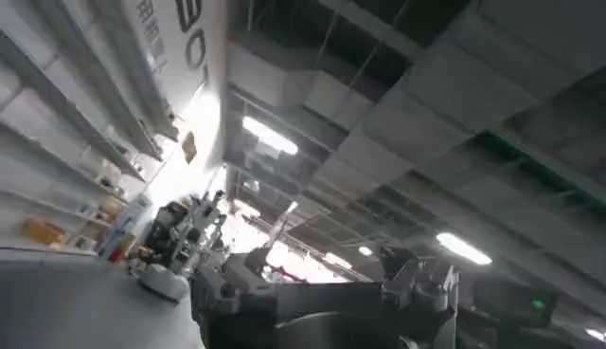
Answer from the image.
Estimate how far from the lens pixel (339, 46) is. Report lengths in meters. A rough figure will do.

approximately 4.30 m

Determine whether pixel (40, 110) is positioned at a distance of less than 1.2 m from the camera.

no

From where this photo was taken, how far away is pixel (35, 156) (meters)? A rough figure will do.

approximately 2.31 m

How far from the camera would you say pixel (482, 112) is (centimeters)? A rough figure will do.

approximately 293 cm

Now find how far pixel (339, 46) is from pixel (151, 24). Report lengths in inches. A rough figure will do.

approximately 96 in

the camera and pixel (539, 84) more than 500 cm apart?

no

